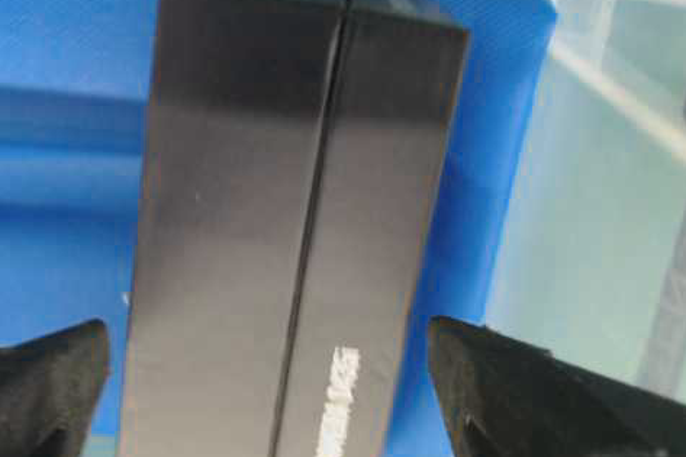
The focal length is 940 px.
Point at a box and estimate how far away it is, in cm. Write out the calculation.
Pixel: (292, 234)
Edges: (133, 288), (407, 317)
Size in pixels = sqrt((407 - 133)^2 + (317 - 288)^2) = 276 px
Actual size ≈ 5.1 cm
Distance from the camera = focal length * actual size / size in pixels = 940 * 5.1 / 276 = 17.4 cm
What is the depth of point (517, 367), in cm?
11.8
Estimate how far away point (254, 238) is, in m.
0.169
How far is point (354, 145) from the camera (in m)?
0.161
